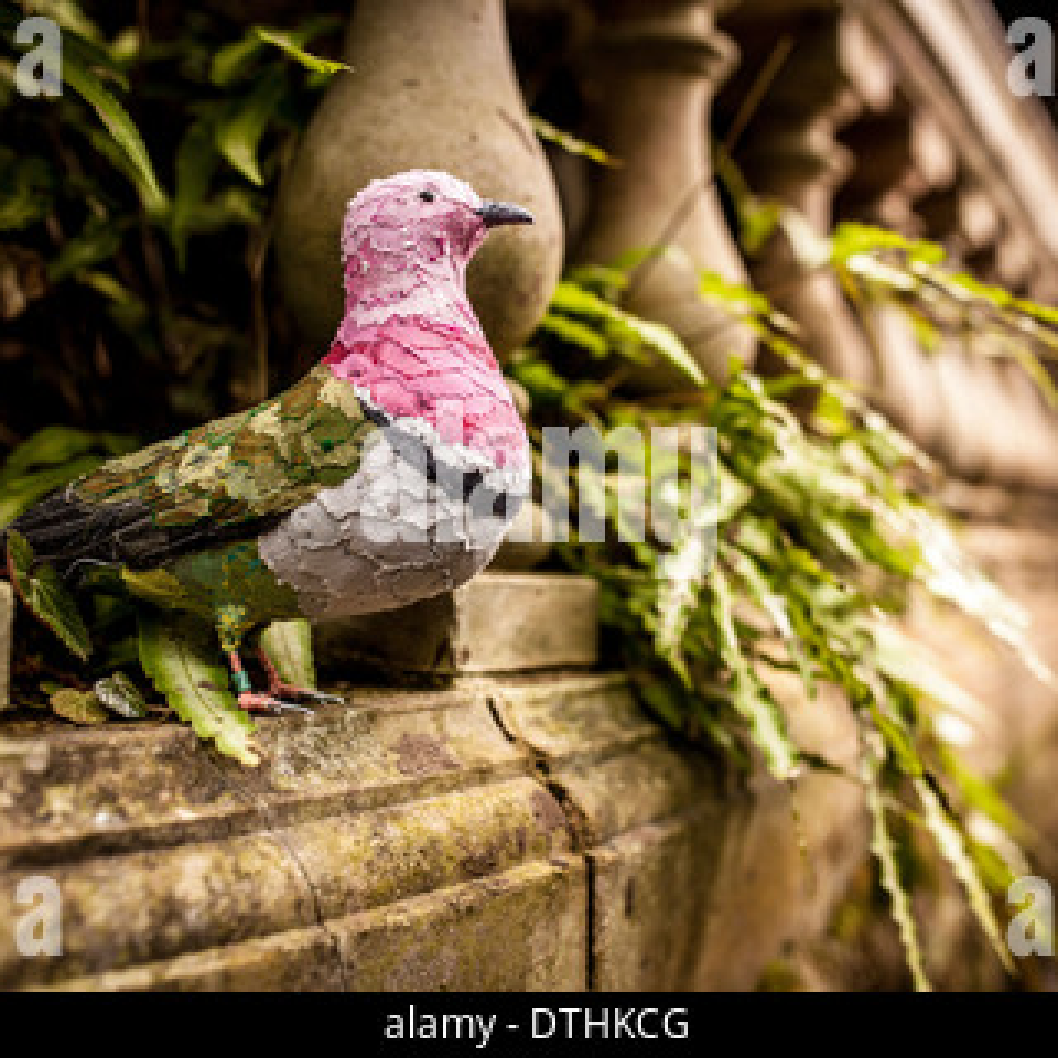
The distance from the camera to the decorative bird figure is 573 mm.
Pixel (163, 395) is at a depth of 846 mm.
The distance from pixel (163, 395) to the decorative bird figure @ (325, 454) is 314 mm.
Between pixel (560, 824) and pixel (424, 421), the more distant from the lens is pixel (560, 824).
Relative to the camera, pixel (312, 405) sits at a depth of 582 mm.
